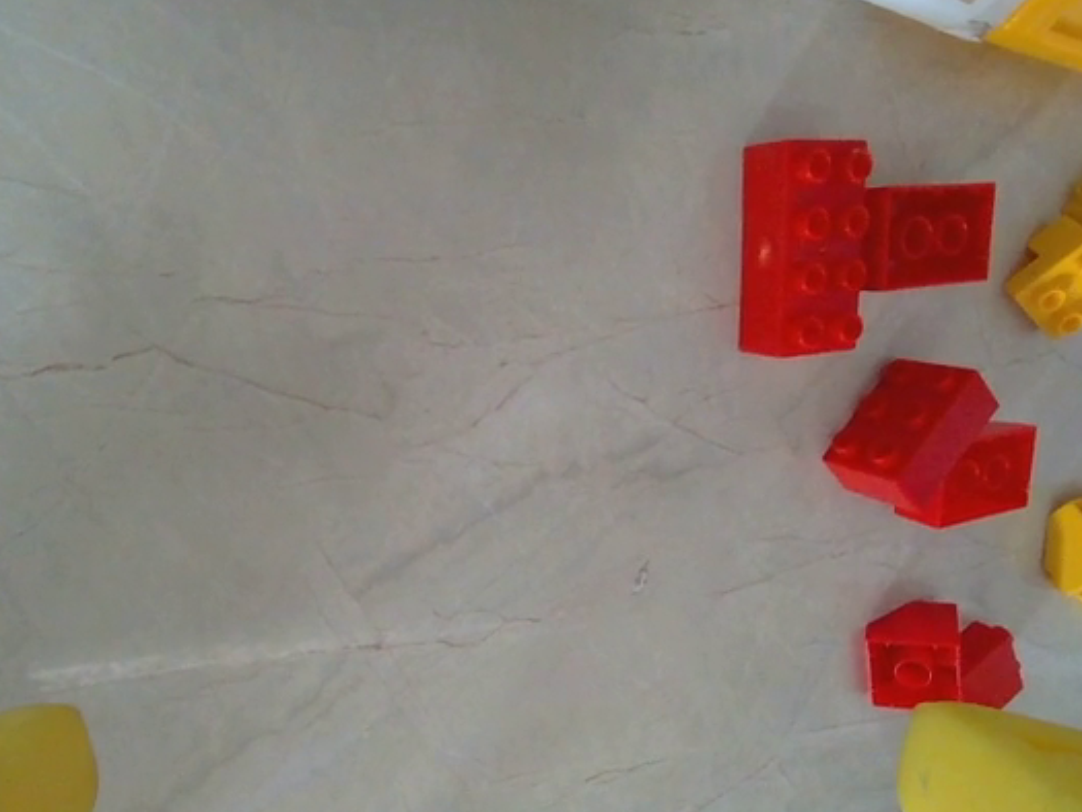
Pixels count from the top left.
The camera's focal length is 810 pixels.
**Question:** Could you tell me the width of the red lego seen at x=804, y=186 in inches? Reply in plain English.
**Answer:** A grasp on the red lego seen at x=804, y=186 requires a jaw opening of about 1.4 inches.

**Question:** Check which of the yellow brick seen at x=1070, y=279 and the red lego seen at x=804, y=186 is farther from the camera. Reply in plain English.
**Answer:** Of the pair the yellow brick seen at x=1070, y=279 and the red lego seen at x=804, y=186, the one farther out is the yellow brick.

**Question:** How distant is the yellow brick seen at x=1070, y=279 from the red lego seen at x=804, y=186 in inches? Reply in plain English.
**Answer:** The distance of the red lego seen at x=804, y=186 from the yellow brick seen at x=1070, y=279 is about 5.3 inches.

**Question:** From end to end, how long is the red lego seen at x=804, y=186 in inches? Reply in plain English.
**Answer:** End to end, the red lego seen at x=804, y=186 spans about 2.4 inches.

